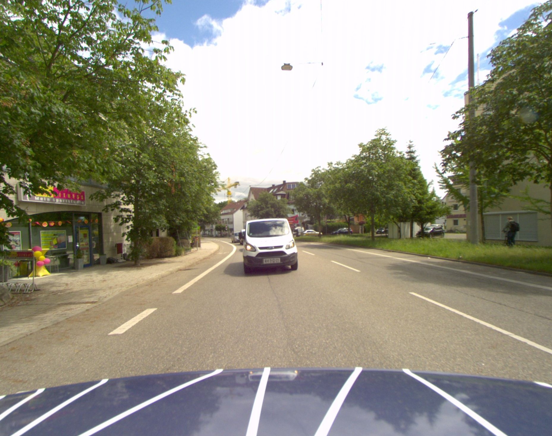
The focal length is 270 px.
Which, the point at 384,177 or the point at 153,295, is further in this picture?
the point at 384,177

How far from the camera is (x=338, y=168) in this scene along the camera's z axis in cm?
2334

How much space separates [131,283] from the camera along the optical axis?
9798mm

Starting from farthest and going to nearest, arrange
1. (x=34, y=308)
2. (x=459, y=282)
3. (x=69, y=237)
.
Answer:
(x=69, y=237), (x=459, y=282), (x=34, y=308)

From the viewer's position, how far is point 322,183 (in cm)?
3438

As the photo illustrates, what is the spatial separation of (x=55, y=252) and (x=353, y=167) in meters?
19.1

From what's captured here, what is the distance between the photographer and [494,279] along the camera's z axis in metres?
8.31

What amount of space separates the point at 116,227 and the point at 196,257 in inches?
215

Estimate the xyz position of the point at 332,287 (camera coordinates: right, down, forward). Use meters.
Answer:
(1.59, 1.96, 7.57)

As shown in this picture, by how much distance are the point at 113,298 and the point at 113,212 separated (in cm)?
813

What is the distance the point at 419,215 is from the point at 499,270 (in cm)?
1629

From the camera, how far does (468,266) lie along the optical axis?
1088cm

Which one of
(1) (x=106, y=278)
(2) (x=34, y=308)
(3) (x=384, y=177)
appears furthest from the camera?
(3) (x=384, y=177)

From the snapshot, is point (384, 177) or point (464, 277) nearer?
point (464, 277)

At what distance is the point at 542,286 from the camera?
7.34 meters

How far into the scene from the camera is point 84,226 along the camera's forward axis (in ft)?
44.8

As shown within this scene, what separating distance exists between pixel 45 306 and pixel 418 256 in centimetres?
1527

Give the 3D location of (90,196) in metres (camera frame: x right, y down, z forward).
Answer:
(-9.79, -1.15, 14.08)

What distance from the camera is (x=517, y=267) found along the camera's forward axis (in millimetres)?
9306

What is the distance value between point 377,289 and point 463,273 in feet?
14.8

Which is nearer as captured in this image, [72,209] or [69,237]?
[72,209]

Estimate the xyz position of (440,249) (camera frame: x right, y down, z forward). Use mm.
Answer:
(8931, 1751, 14943)

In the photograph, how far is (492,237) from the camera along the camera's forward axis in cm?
2115
